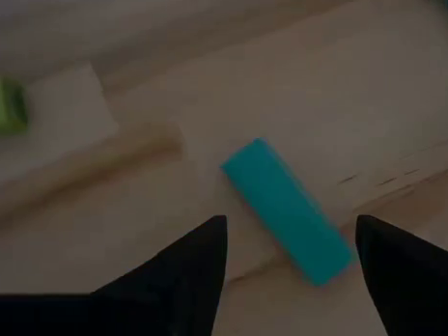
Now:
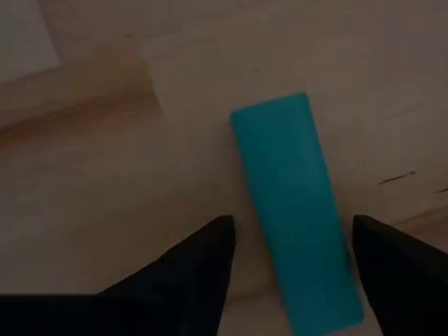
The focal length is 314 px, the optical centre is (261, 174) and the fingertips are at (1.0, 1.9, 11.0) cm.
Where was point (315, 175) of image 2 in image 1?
[289, 190]
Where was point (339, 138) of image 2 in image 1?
[302, 158]
